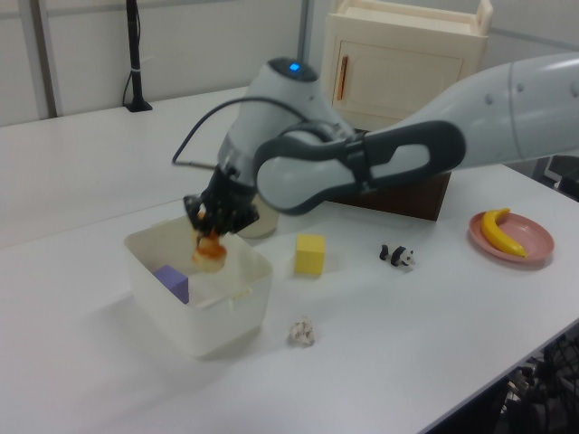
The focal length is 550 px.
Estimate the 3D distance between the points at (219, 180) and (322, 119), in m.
0.192
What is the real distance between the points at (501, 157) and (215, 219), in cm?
45.3
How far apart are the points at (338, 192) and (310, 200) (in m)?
0.037
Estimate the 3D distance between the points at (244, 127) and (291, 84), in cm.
9.6
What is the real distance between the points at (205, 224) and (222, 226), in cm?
2.8
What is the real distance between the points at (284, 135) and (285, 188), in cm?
7.8
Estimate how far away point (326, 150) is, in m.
0.639
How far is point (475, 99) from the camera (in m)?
0.595
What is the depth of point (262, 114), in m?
0.731
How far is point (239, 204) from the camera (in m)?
0.845
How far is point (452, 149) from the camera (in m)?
0.594
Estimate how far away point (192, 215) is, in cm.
87.3
